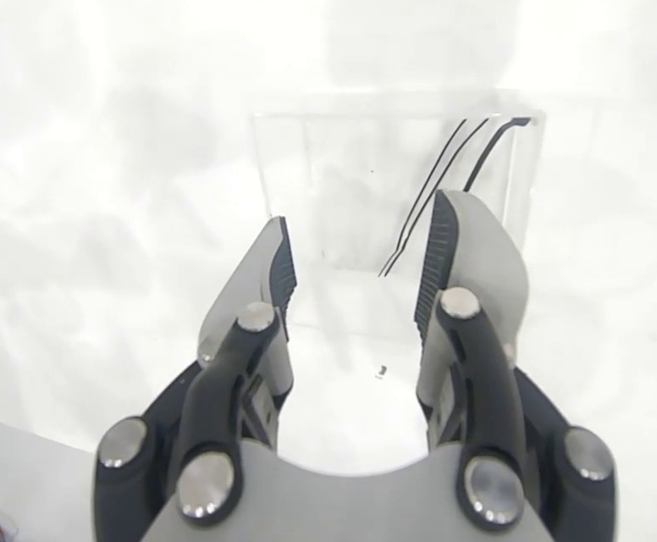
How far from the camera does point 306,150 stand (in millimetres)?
166

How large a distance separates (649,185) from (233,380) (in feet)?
0.51

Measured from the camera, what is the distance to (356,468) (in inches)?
11.36

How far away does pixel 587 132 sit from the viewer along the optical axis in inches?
4.90

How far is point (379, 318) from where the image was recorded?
8.10 inches

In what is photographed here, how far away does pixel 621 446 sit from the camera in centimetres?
19.9

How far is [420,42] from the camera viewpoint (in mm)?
126

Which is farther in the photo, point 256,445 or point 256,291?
point 256,291

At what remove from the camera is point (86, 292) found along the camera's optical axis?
0.933 feet

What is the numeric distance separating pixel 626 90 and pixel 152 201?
22.5 centimetres

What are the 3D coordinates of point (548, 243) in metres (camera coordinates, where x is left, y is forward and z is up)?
(-0.093, 0.152, 0.012)

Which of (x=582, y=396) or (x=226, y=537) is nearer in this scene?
(x=226, y=537)

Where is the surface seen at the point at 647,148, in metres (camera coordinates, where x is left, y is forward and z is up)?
(-0.113, 0.121, 0.044)

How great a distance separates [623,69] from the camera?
11.0 centimetres

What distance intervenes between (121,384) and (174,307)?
0.400 feet

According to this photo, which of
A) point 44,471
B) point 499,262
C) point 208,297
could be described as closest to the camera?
point 499,262

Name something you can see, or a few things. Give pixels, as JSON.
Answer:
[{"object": "clear box", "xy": [320, 182]}]

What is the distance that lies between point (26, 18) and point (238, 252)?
153mm
